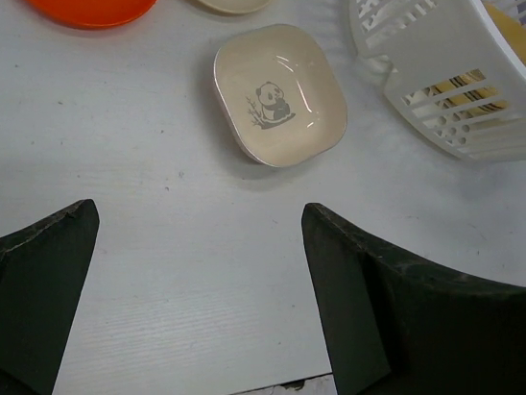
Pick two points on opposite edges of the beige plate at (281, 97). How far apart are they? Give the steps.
Actual span ~ 14.9 cm
Opposite edges: (251, 31), (308, 157)
Span in the image = sqrt((308 - 251)**2 + (157 - 31)**2) = 138 px
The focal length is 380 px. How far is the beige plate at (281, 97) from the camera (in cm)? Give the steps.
Depth = focal length * actual span / span in the image = 380 * 14.9 / 138 = 41.0 cm
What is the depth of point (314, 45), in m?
0.416
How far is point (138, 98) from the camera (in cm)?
36.1
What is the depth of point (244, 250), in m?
0.373
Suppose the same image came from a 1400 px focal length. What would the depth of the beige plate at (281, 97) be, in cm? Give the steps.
Depth = focal length * actual span / span in the image = 1400 * 14.9 / 138 = 151.2 cm
